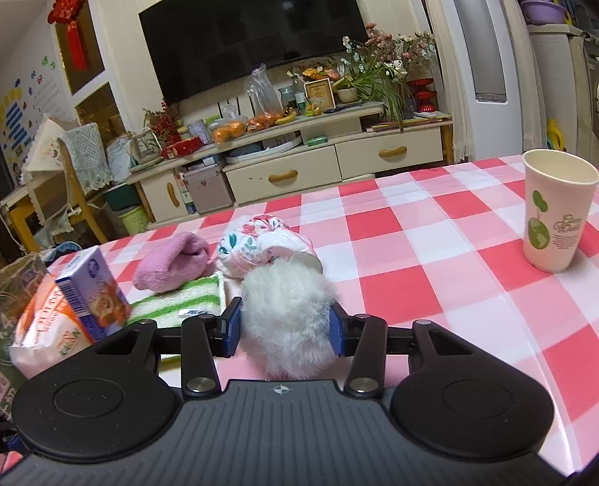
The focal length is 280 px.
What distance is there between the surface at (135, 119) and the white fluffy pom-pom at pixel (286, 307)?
Looks like 182.2 cm.
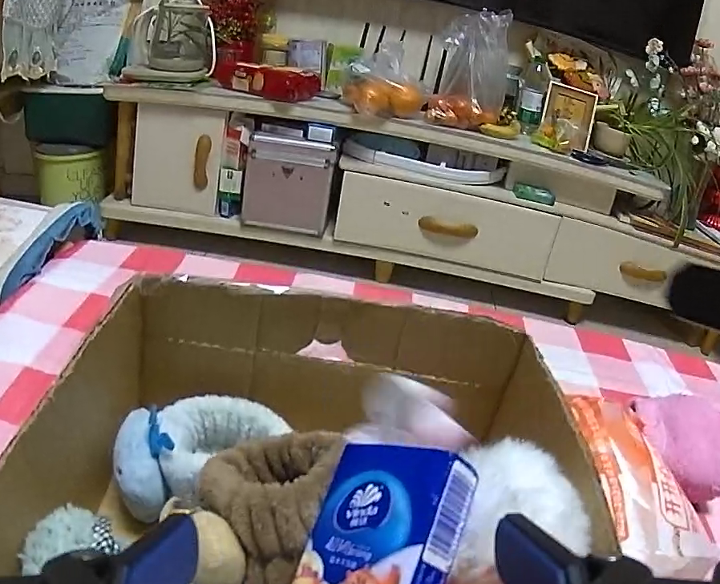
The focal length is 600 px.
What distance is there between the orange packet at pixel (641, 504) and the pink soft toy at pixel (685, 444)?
Looks like 13.3 cm.
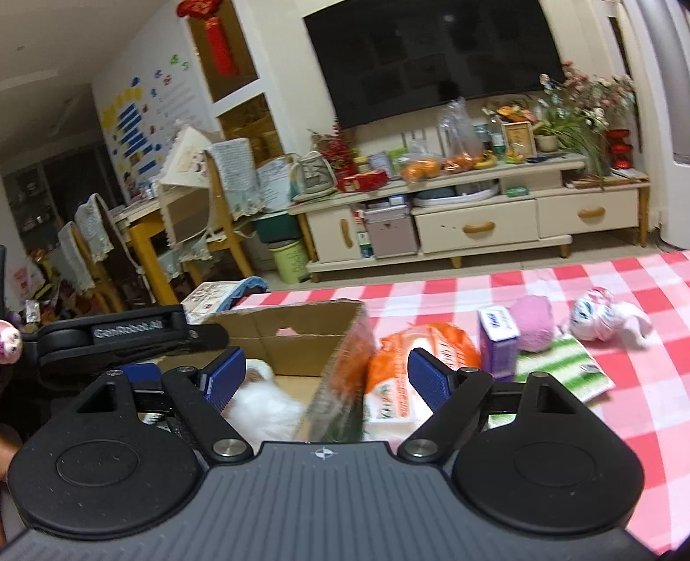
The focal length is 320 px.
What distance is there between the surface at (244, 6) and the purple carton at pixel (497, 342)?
Looks like 210.3 cm.
